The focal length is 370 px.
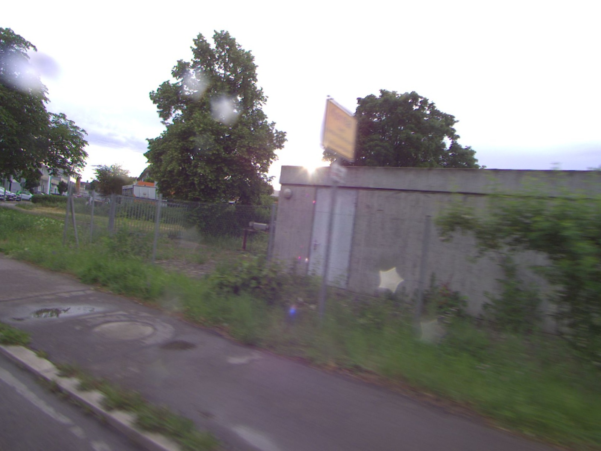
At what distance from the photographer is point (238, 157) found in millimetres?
20130

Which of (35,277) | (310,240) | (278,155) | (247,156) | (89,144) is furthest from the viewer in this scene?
(89,144)

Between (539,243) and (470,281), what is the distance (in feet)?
12.6

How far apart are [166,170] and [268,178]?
5952mm

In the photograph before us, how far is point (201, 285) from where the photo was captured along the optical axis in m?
7.19

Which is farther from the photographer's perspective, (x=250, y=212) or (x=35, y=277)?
(x=250, y=212)

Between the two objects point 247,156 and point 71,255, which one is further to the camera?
point 247,156

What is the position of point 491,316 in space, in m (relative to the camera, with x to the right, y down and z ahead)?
(3.99, 1.83, 7.69)

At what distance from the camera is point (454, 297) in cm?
816

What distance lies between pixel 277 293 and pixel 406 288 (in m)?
3.64

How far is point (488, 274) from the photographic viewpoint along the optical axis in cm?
791

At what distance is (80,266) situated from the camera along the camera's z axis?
744 cm

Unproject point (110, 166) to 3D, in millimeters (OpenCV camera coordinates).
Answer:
(-27752, -8271, 54577)

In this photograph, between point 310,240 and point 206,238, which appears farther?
point 206,238

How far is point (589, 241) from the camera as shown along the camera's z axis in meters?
4.20

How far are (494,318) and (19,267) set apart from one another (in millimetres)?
9679

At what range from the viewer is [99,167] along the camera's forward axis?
53.2 metres

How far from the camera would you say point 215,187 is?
1999 cm

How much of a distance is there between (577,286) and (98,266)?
24.9 feet

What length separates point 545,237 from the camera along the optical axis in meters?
4.47

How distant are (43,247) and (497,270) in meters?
10.2

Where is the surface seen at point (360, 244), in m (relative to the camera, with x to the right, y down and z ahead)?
(1.54, 0.47, 9.45)

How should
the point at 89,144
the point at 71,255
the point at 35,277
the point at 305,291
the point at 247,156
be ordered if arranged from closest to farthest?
the point at 305,291 < the point at 35,277 < the point at 71,255 < the point at 247,156 < the point at 89,144
